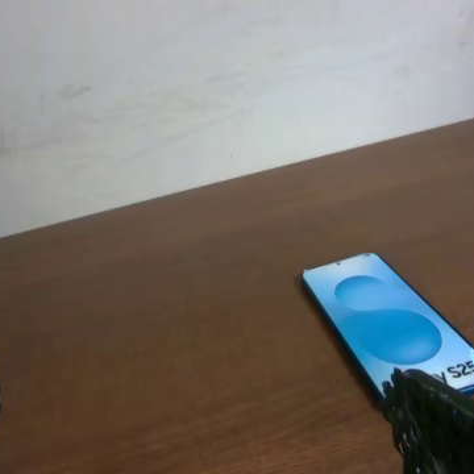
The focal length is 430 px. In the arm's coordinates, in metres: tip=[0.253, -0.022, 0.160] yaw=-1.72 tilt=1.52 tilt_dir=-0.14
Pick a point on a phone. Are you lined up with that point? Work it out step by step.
Phone: pixel (396, 335)
Where the gripper would land if it went straight down: below the picture
Gap right in the picture ≈ 0.112 m
Gap up in the picture ≈ 0.169 m
Picture right, in the arm's axes = (cos(yaw), sin(yaw)) = (cos(-1.72), sin(-1.72)) = (-0.149, -0.989)
Picture up, in the arm's axes = (-sin(yaw), cos(yaw)) = (0.989, -0.149)
Move = gap right × picture right + gap up × picture up = 0.112 × (-0.149, -0.989) + 0.169 × (0.989, -0.149) = (0.150, -0.136) m
Target = tip + move = (0.253, -0.022) + (0.150, -0.136) = (0.403, -0.158) m
Distance to move = √(0.150² + (-0.136)²) = 0.202 m
Lined up (within 0.02 m)? 0.202 ≥ 0.02, so no
